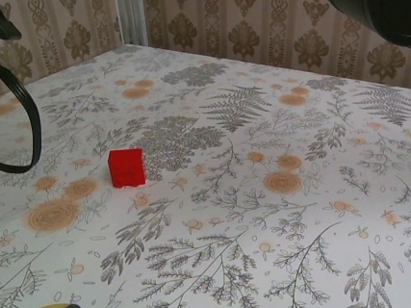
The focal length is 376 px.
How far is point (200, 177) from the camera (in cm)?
39.5
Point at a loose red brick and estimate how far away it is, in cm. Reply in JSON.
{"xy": [127, 166], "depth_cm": 36.4}
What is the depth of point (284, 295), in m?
0.276
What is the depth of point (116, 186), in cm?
37.4
